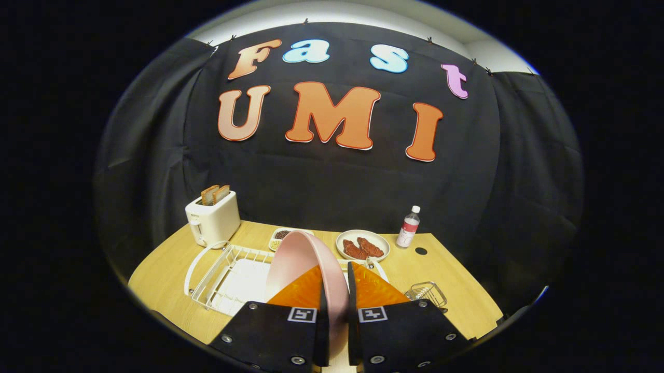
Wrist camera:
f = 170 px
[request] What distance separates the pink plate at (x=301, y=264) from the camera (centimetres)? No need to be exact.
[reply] That's 19 centimetres.
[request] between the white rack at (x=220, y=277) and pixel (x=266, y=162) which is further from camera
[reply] Pixel (x=266, y=162) is farther.
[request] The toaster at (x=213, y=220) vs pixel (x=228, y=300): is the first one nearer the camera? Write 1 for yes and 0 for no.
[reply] 0
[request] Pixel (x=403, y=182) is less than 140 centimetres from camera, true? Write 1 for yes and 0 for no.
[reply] 1
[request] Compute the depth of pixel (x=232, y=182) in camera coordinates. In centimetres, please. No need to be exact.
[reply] That's 69 centimetres.
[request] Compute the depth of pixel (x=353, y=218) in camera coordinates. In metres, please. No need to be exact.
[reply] 0.73 metres, roughly.
